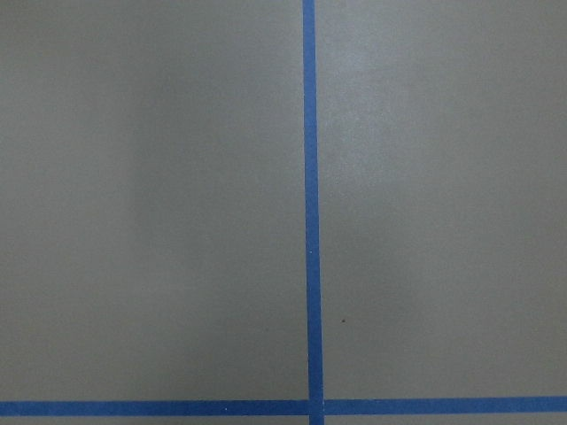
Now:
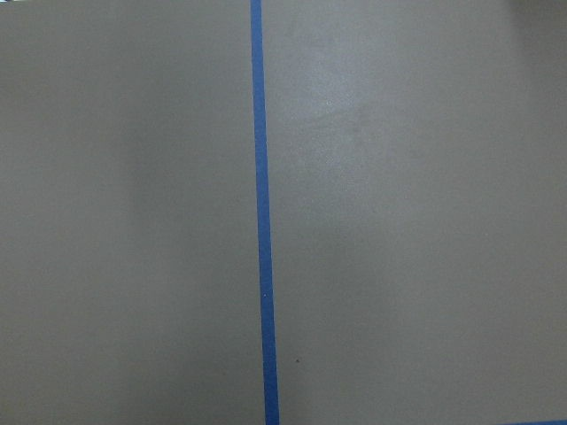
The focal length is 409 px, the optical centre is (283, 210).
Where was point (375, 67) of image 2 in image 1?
[432, 20]
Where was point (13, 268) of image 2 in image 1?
[48, 214]
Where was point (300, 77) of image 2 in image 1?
[353, 27]
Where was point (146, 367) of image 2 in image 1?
[185, 320]
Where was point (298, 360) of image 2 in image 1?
[344, 320]
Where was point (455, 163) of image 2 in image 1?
[516, 124]
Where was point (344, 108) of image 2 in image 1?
[398, 62]
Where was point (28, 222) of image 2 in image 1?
[64, 167]
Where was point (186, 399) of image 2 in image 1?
[226, 355]
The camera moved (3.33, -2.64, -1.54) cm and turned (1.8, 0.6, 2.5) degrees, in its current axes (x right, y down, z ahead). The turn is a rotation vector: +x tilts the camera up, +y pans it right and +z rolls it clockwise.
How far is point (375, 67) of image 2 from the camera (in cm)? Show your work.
In image 1: (432, 20)
Lens distortion: small
Corrected for the turn = (432, 20) rotated by (-1.8, -0.6, -2.5) degrees = (417, 30)
Parallax in x = 417 - 375 = 42 px
Pixels from centre = 417 - 283 = 134 px
Depth = (focal length * move right - pixels from centre * move ahead) / parallax = (409 * 3.33 - 134 * (-1.54)) / 42 = (1361.97 - (-206.36)) / 42 = 1568.33 / 42 = 37.3 cm
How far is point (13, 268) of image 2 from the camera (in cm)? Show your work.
In image 1: (48, 214)
Lens distortion: small
Corrected for the turn = (48, 214) rotated by (-1.8, -0.6, -2.5) degrees = (43, 237)
Parallax in y = 237 - 268 = -31 px
Pixels from centre = 237 - 210 = 27 px
Depth = (focal length * move down - pixels from centre * move ahead) / parallax = (409 * (-2.64) - 27 * (-1.54)) / (-31) = (-1079.76 - (-41.58)) / (-31) = -1038.18 / (-31) = 33.5 cm
